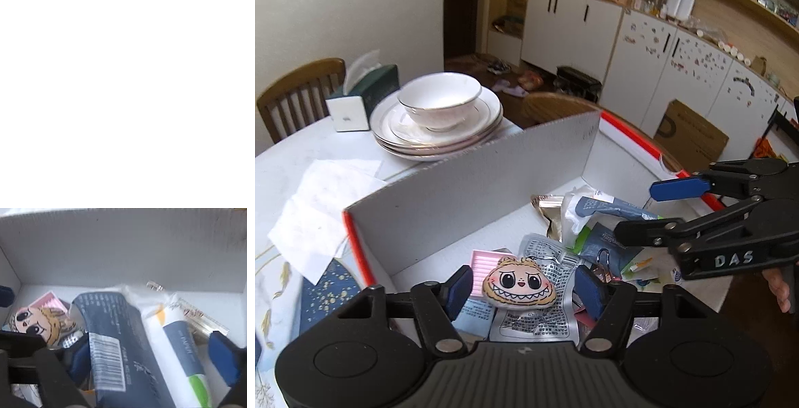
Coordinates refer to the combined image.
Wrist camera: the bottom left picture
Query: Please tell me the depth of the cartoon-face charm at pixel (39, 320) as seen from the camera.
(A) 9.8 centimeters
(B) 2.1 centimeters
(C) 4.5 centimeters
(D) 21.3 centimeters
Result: D
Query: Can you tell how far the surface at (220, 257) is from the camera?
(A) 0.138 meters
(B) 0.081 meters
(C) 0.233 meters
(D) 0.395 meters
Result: C
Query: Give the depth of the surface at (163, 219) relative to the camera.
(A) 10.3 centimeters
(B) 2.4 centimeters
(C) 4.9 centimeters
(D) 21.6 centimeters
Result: D
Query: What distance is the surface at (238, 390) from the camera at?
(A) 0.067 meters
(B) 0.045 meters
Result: A
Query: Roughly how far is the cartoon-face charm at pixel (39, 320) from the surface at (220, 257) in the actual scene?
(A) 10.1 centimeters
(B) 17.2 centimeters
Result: B
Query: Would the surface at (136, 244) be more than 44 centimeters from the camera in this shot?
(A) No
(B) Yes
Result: A
